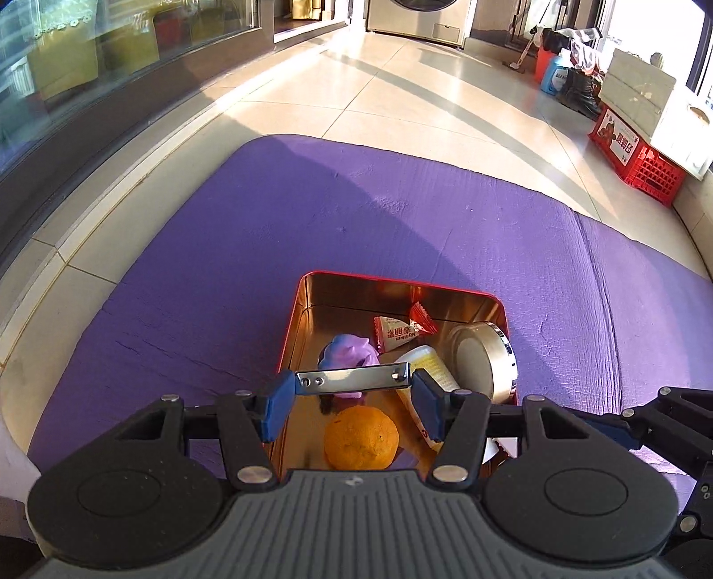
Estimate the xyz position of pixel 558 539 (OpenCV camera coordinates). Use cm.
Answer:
(3.5, 4.1, 3.7)

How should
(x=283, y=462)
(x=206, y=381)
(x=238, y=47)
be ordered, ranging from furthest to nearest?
(x=238, y=47), (x=206, y=381), (x=283, y=462)

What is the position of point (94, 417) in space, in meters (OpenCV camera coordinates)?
(-0.256, 0.119, 0.241)

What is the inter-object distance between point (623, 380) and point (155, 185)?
76.8 centimetres

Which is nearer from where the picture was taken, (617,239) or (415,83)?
(617,239)

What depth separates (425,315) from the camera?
30.4 centimetres

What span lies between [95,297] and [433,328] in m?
0.418

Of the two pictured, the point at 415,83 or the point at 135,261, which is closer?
the point at 135,261

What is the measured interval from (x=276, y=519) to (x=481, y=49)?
2279 millimetres

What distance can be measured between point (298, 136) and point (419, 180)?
243 mm

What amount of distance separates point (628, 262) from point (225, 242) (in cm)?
64.8

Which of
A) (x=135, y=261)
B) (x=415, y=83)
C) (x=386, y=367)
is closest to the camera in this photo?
(x=386, y=367)

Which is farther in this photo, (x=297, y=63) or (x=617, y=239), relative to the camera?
(x=297, y=63)

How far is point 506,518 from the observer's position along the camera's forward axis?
4.5 centimetres

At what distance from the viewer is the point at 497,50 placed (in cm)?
147.4

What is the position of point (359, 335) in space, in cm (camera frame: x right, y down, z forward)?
(0.7, 3.7, 32.2)

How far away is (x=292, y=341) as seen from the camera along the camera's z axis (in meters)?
0.268

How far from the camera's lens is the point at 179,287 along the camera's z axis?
0.341 meters

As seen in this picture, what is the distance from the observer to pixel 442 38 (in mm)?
1501

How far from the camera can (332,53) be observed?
111.0cm

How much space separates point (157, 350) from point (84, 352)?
0.102 metres

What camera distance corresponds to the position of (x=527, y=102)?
0.975m

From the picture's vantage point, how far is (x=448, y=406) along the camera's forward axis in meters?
0.100
